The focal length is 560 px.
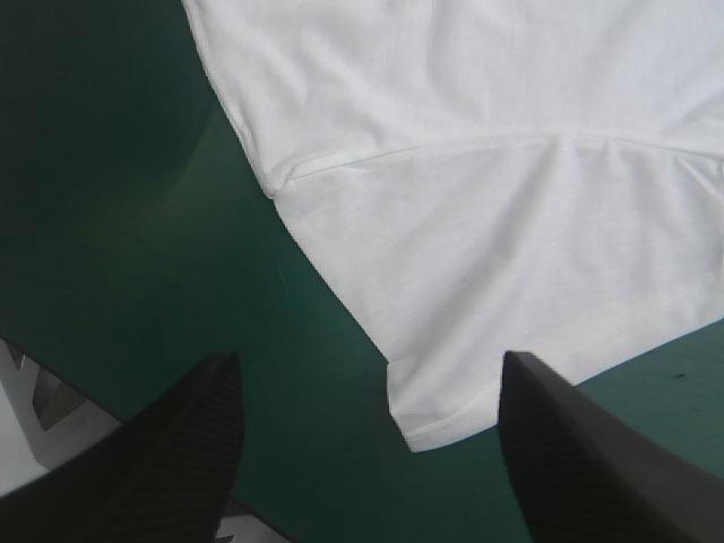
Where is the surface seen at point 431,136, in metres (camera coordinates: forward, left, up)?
(0.302, -0.038, 0.059)

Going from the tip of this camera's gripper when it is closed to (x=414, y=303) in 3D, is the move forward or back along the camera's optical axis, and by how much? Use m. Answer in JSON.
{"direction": "forward", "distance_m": 0.177}

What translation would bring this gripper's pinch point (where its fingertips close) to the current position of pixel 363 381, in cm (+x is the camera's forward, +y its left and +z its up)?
(18.3, 0.0, -4.2)

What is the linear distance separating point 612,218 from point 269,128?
0.19 metres

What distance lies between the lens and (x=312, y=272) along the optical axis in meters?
0.31

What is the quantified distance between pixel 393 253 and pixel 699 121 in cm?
16.5

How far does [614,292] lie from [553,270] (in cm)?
3.1

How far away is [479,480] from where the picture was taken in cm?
29.0

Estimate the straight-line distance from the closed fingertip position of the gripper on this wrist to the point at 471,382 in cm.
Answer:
17.0

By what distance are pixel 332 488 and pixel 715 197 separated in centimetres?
24.6

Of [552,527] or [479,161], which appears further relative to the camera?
[479,161]

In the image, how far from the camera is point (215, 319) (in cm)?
32.3

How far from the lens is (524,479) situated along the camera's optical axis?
10.6 centimetres

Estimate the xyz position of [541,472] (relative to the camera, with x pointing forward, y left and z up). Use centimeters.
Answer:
(9.8, -3.1, -3.9)

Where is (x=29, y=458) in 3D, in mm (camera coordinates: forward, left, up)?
(472, 277, -179)

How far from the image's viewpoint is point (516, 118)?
0.29m

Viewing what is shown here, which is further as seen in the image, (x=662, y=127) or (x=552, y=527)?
(x=662, y=127)

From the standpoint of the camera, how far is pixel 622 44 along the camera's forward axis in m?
0.28

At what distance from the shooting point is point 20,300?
34.9cm

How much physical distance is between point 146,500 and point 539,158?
0.26 m

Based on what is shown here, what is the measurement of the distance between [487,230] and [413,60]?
101 millimetres

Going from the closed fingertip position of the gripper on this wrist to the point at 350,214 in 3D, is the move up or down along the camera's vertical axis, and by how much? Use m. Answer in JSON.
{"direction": "up", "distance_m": 0.049}

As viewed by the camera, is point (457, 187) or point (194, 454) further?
point (457, 187)

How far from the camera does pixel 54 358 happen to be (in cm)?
34.2

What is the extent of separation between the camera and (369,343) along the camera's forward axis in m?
0.30
